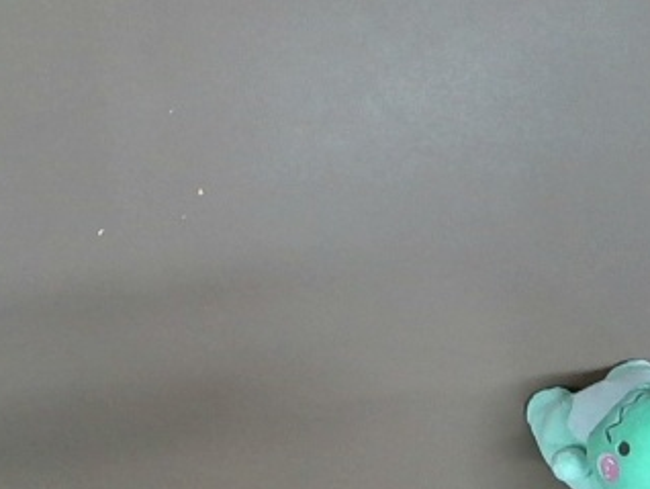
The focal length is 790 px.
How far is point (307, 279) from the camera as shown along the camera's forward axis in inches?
23.44

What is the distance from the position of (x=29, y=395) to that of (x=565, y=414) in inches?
15.69

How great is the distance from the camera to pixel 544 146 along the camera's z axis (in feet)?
1.93

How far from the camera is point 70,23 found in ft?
1.88

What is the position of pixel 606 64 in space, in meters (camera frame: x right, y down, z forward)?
(0.205, -0.131, 0.583)

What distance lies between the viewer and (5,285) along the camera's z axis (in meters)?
0.59

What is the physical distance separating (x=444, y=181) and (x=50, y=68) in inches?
11.87

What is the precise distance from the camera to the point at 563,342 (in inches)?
23.74

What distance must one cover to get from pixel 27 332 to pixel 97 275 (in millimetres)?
70

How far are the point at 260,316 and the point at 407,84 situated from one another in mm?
203

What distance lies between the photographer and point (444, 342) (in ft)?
1.97

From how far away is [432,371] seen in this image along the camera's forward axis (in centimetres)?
60.4

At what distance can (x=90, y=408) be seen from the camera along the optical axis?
0.60 m

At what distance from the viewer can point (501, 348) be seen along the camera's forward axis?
1.978ft

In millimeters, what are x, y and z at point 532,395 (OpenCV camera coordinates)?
(158, 116, 607)

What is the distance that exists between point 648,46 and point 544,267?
17.7cm

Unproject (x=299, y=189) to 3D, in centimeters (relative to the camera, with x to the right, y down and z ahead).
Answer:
(-1.9, -4.1, 58.9)

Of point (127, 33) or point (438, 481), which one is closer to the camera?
point (127, 33)

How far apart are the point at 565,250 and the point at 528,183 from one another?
5.8 cm
